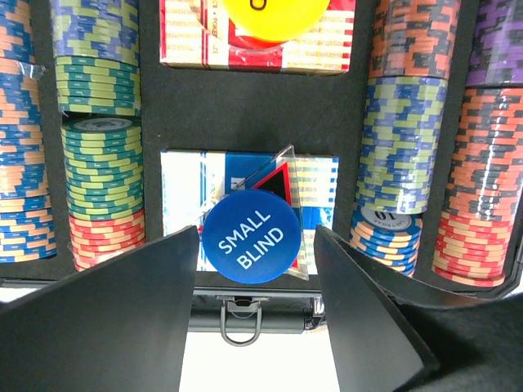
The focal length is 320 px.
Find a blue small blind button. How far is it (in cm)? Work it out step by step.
Pixel: (251, 234)
Edges: (217, 270), (286, 202)
Size in pixels = √((286 − 217)² + (270 − 202)²) = 97 px
Physical size ≈ 4.8 cm
Depth = focal length × physical size ÷ size in pixels = 320 × 4.8 ÷ 97 = 15.8 cm
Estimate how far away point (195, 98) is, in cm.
16.1
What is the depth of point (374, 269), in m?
0.09
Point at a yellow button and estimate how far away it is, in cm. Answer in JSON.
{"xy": [273, 20], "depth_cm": 13.5}
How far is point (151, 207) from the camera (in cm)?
17.4
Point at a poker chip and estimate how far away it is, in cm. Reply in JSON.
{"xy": [95, 33], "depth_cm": 14.0}
